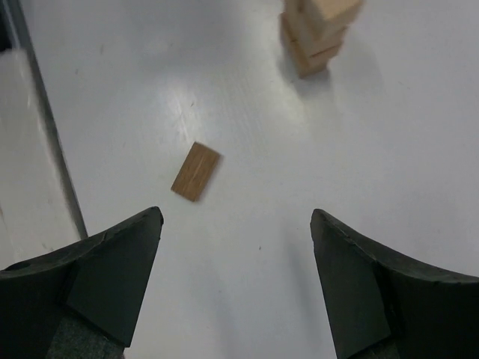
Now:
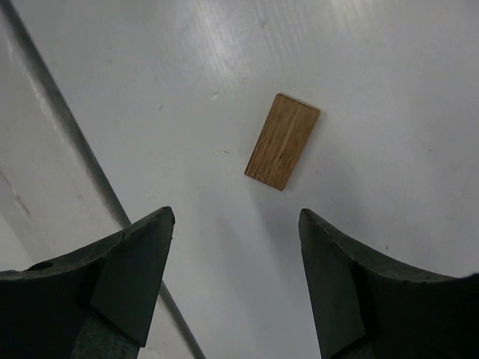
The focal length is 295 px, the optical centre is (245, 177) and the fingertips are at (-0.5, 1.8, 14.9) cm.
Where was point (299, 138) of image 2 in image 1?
[206, 168]
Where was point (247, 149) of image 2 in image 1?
[174, 174]
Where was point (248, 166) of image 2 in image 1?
[173, 184]
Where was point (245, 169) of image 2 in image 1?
[171, 186]
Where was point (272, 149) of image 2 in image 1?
[189, 174]
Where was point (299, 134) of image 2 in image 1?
[206, 166]
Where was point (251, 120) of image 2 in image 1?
[179, 157]
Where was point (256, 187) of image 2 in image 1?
[177, 199]
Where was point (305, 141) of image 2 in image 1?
[209, 170]
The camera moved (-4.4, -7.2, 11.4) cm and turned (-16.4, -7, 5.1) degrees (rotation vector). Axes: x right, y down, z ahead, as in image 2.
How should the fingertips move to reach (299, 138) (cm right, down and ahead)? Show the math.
Match in image 1: (206, 168)
Lens distortion: small
Corrected for the turn = (206, 168) rotated by (16.4, 7, -5.1) degrees = (237, 83)
Disparity in x = 237 - 299 = -62 px
Pixels from centre = 237 - 245 = -8 px
Depth = (focal length × move right - pixels from centre × move ahead) / disparity = (295 × (-4.4) - (-8) × 11.4) / (-62) = (-1298 - (-91.2)) / (-62) = -1206.8 / (-62) = 19.5 cm
Right of the camera = (x - centre x) × depth / focal length = (299 - 245) × 19.5 / 295 = 3.6 cm
Down from the camera = (y - centre y) × depth / focal length = (138 - 177) × 19.5 / 295 = -2.6 cm
From the fingertips = (right, down, depth) - fingertips = (3.6, -2.6, 19.5) - (-0.5, 1.8, 14.9) = (4.1, -4.4, 4.6) cm
Between the fingers? no
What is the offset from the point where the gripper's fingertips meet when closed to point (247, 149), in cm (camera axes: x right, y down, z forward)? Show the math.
Match in image 1: (174, 174)
Lens distortion: small
Corrected for the turn = (174, 174) rotated by (16.4, 7, -5.1) degrees = (205, 93)
Disparity in y = 93 - 149 = -56 px
Pixels from centre = 93 - 177 = -84 px
Depth = (focal length × move down - pixels from centre × move ahead) / disparity = (295 × (-7.2) - (-84) × 11.4) / (-56) = (-2124 - (-957.6)) / (-56) = -1166.4 / (-56) = 20.8 cm
Right of the camera = (x - centre x) × depth / focal length = (247 - 245) × 20.8 / 295 = 0.1 cm
Down from the camera = (y - centre y) × depth / focal length = (149 - 177) × 20.8 / 295 = -2.0 cm
From the fingertips = (right, down, depth) - fingertips = (0.1, -2.0, 20.8) - (-0.5, 1.8, 14.9) = (0.6, -3.8, 5.9) cm
Between the fingers? no
